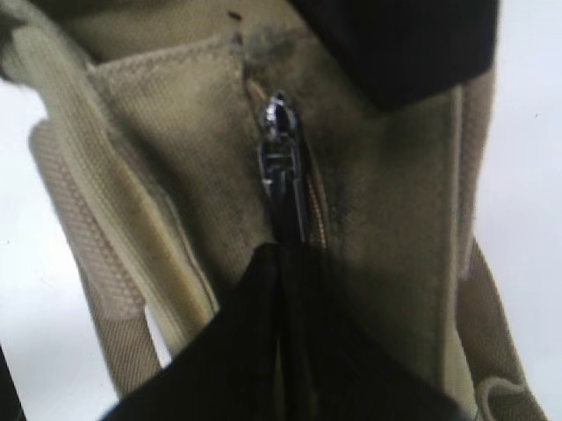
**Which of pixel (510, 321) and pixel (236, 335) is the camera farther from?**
Pixel (510, 321).

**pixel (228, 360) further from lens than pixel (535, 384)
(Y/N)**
N

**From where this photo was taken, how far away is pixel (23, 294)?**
10.3 inches from the camera.

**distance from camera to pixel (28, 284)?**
That's 10.3 inches.

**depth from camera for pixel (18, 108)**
That's 10.2 inches.

